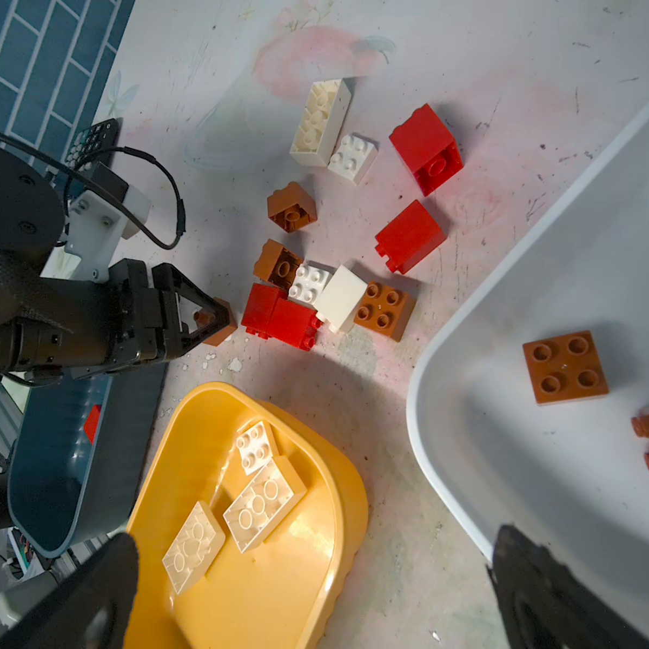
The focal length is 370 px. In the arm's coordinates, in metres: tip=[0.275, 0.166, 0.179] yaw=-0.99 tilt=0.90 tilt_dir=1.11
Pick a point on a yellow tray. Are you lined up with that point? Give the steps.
Yellow tray: pixel (262, 600)
Where the gripper would land if lowered straight down: (446, 488)
Error right in the image ~ -0.148 m
Error up in the image ~ -0.083 m
Image right, in the arm's axes = (cos(yaw), sin(yaw)) = (cos(-0.99), sin(-0.99)) = (0.549, -0.836)
Image up, in the arm's axes = (-sin(yaw), cos(yaw)) = (0.836, 0.549)
Move = error right * image right + error up * image up = -0.148 * (0.549, -0.836) + (-0.083) * (0.836, 0.549) = (-0.151, 0.078) m
New position = tip + move = (0.275, 0.166) + (-0.151, 0.078) = (0.124, 0.244) m
Distance to move = sqrt((-0.151)**2 + 0.078**2) = 0.170 m
Lined up (within 0.02 m)? 0.170 >= 0.02, so no
